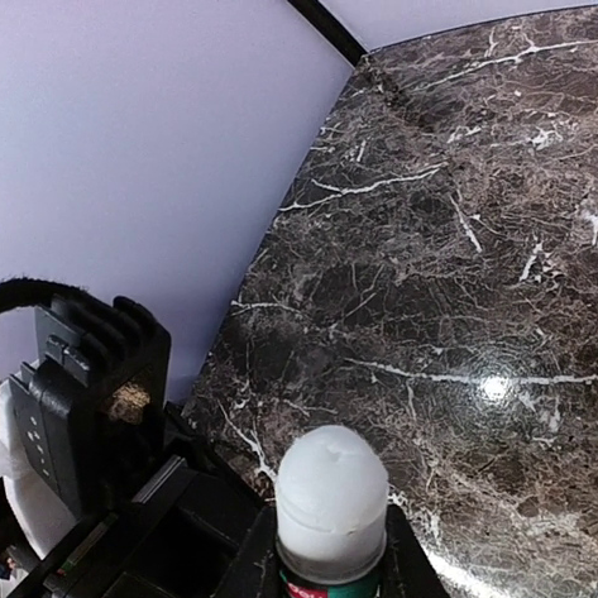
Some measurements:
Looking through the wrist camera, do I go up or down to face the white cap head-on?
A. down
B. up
B. up
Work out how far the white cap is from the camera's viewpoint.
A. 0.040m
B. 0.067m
B. 0.067m
